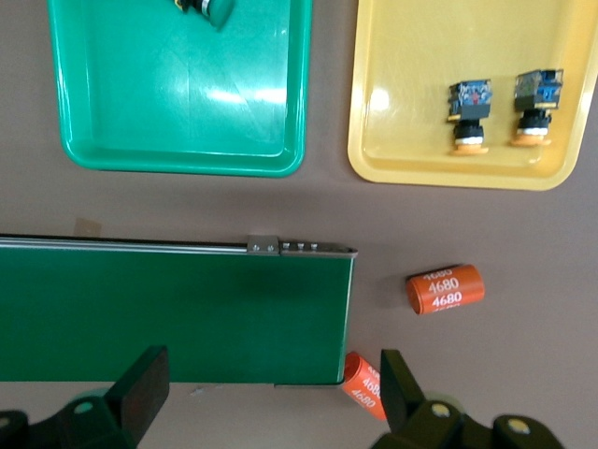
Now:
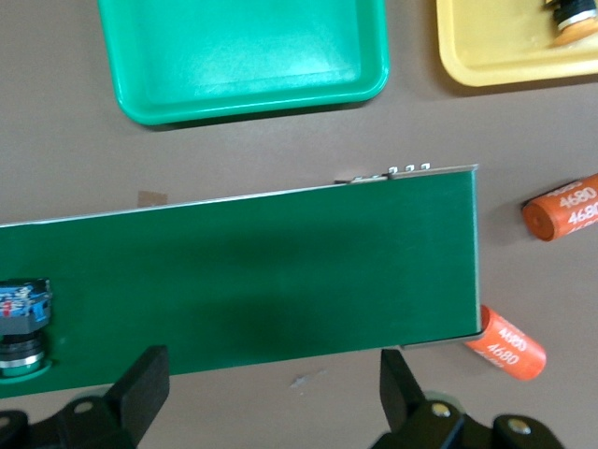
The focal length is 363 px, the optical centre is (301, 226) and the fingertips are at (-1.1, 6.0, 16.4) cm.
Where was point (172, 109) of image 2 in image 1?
[112, 159]
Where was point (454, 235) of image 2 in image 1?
[329, 306]
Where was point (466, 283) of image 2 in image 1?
[334, 344]
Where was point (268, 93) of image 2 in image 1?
[199, 155]
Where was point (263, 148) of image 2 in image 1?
[189, 199]
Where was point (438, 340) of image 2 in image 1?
[304, 385]
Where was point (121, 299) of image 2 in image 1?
[46, 316]
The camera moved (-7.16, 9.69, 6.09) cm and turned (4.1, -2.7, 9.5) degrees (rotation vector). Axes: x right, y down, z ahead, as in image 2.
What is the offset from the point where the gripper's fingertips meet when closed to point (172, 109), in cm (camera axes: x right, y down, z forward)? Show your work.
In image 1: (112, 159)
Lens distortion: small
Without the rotation = (112, 159) rotated by (-4.1, 2.7, -9.5) degrees = (128, 216)
Parallax in y = 216 - 109 = 107 px
Pixels from centre = 216 - 226 = -10 px
Depth = (focal length * move down - pixels from centre * move ahead) / parallax = (363 * 9.69 - (-10) * 6.09) / 107 = (3517.47 - (-60.9)) / 107 = 3578.37 / 107 = 33.4 cm
Right of the camera = (x - centre x) * depth / focal length = (172 - 301) * 33.4 / 363 = -11.9 cm
Down from the camera = (y - centre y) * depth / focal length = (109 - 226) * 33.4 / 363 = -10.8 cm
Offset = (right, down, depth) - fingertips = (-11.9, -10.8, 33.4) - (-1.1, 6.0, 16.4) = (-10.8, -16.8, 17.0) cm
If I closed now, would that point be between the fingertips? no
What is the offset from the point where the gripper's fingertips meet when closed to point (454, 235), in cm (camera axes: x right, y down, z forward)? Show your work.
In image 1: (329, 306)
Lens distortion: small
Without the rotation = (329, 306) rotated by (-4.1, 2.7, -9.5) degrees = (362, 327)
Parallax in x = 362 - 454 = -92 px
Pixels from centre = 362 - 301 = 61 px
Depth = (focal length * move right - pixels from centre * move ahead) / parallax = (363 * (-7.16) - 61 * 6.09) / (-92) = (-2599.08 - 371.49) / (-92) = -2970.57 / (-92) = 32.3 cm
Right of the camera = (x - centre x) * depth / focal length = (454 - 301) * 32.3 / 363 = 13.6 cm
Down from the camera = (y - centre y) * depth / focal length = (235 - 226) * 32.3 / 363 = 0.8 cm
Offset = (right, down, depth) - fingertips = (13.6, 0.8, 32.3) - (-1.1, 6.0, 16.4) = (14.7, -5.2, 15.9) cm
If I closed now, would that point be between the fingertips? no
